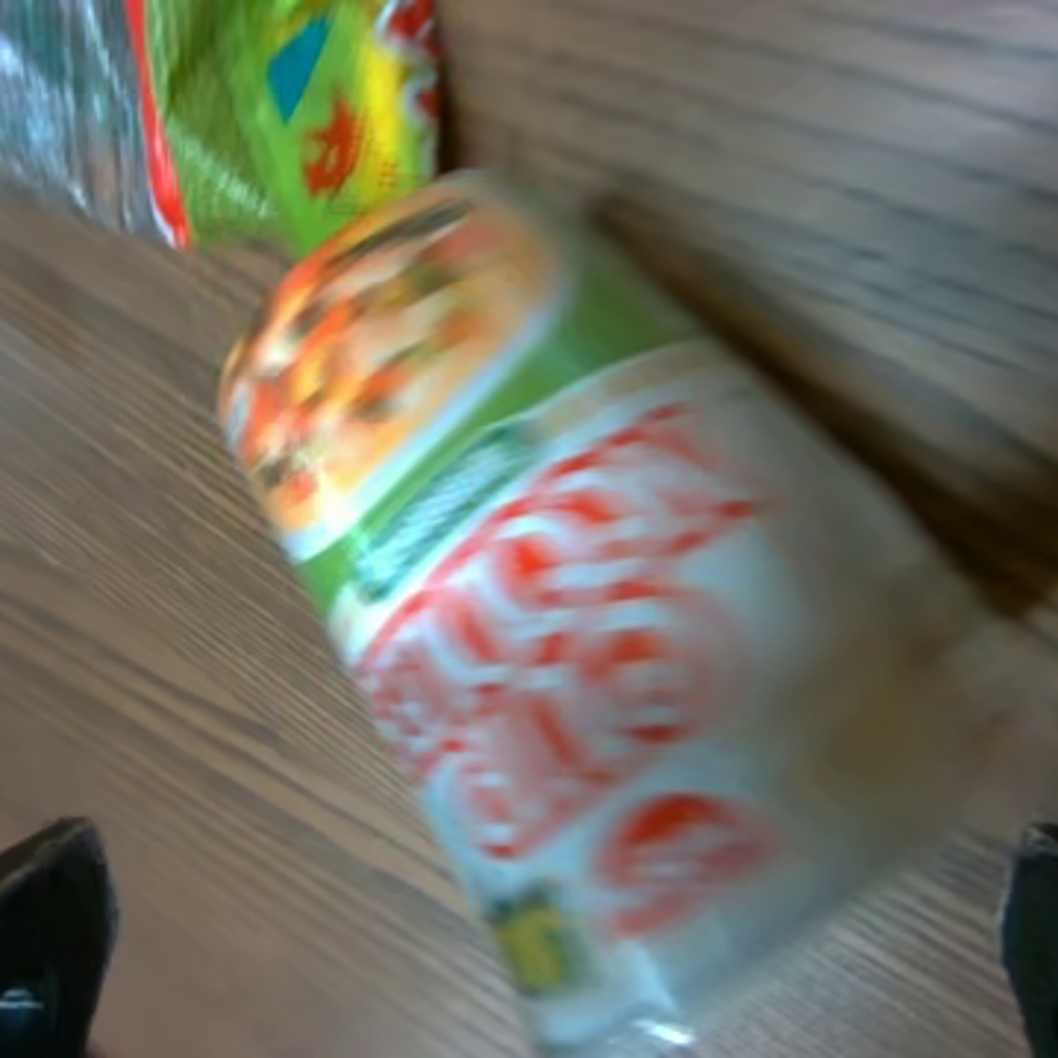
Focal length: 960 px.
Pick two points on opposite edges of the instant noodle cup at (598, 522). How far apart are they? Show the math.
Physical size ≈ 11.4 cm
Opposite edges: (425, 191), (809, 922)
Size in the image = sqrt((809 - 425)^2 + (922 - 191)^2) = 826 px
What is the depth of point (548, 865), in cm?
11.5
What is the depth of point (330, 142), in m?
0.171
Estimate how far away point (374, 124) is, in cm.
17.2
